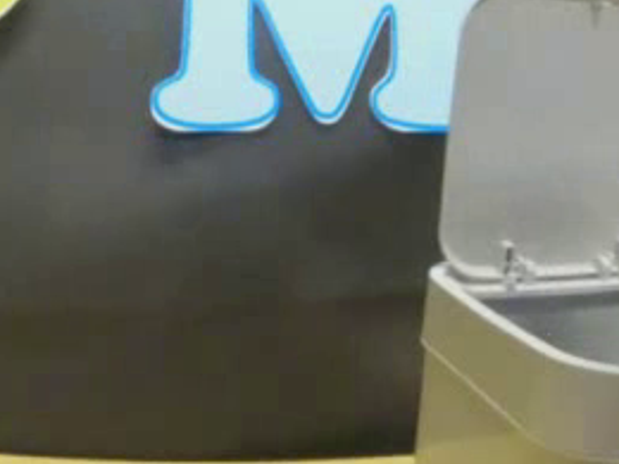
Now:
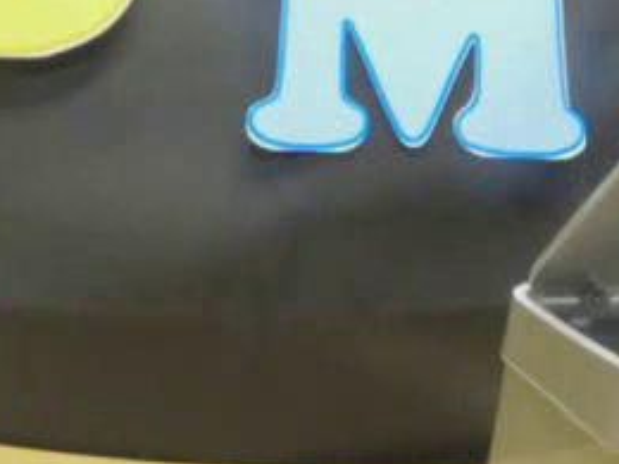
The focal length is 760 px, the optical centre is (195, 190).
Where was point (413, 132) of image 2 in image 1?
[326, 107]
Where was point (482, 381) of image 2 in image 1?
[402, 367]
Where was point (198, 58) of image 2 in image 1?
[102, 39]
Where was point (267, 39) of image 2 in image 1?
[172, 17]
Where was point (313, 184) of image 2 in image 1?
[222, 164]
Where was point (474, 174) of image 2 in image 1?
[392, 149]
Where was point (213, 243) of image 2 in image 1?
[122, 231]
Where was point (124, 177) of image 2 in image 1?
[29, 165]
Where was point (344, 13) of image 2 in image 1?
out of view
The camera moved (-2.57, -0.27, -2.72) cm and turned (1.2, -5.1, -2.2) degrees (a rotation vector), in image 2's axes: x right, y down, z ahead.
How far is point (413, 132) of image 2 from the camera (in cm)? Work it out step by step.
In image 1: (326, 107)
Lens distortion: too large to triangulate
Estimated depth ≈ 80.5 cm
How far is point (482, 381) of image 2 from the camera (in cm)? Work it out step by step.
In image 1: (402, 367)
Lens distortion: too large to triangulate
Estimated depth ≈ 80.2 cm
